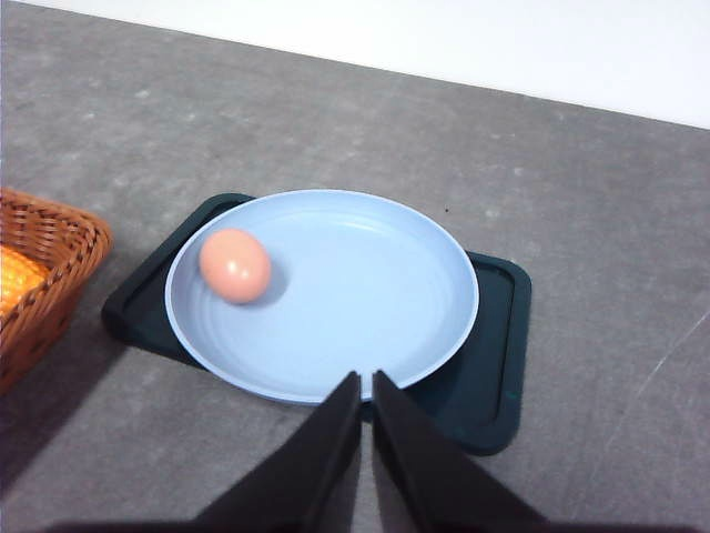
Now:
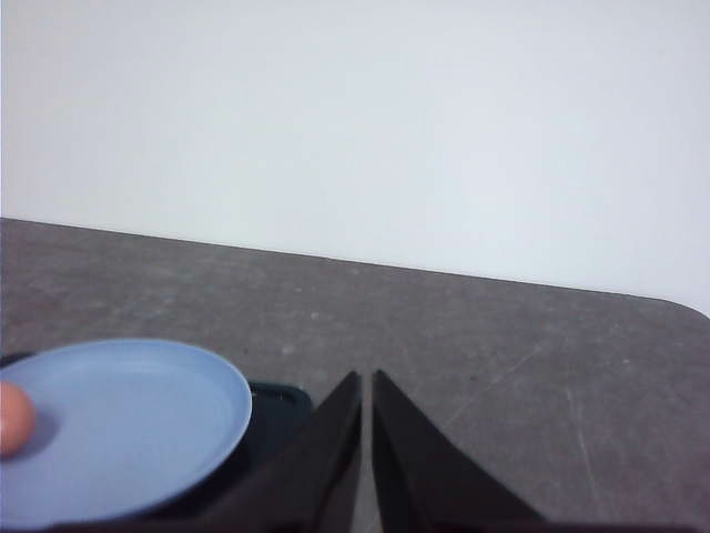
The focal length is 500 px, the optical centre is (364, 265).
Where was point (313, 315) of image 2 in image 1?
[517, 171]
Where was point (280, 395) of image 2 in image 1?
[496, 270]
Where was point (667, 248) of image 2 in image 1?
out of view
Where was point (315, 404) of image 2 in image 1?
[534, 284]
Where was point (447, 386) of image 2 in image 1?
[690, 279]
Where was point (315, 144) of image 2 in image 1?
out of view
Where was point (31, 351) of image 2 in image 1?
[243, 193]
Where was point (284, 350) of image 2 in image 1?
[489, 213]
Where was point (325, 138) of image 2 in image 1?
out of view
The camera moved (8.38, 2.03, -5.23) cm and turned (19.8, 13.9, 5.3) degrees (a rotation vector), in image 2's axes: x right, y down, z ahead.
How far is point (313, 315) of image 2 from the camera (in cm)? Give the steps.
Same point in image 1: (517, 171)
Lens distortion: small
Corrected for the turn = (517, 171) rotated by (-19.8, -13.9, -5.3) degrees = (389, 339)
Shift in x = 389 - 313 = 76 px
Pixels from centre = 389 - 364 = 25 px
Depth = (focal length × move right - pixels from centre × move ahead) / shift = (500 × 8.38 - 25 × (-5.23)) / 76 = (4190 - (-130.75)) / 76 = 4320.75 / 76 = 56.9 cm
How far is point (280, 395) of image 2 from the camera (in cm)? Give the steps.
Same point in image 1: (496, 270)
Lens distortion: small
Corrected for the turn = (496, 270) rotated by (-19.8, -13.9, -5.3) degrees = (383, 441)
Shift in x = 383 - 280 = 103 px
Pixels from centre = 383 - 364 = 19 px
Depth = (focal length × move right - pixels from centre × move ahead) / shift = (500 × 8.38 - 19 × (-5.23)) / 103 = (4190 - (-99.37)) / 103 = 4289.37 / 103 = 41.6 cm
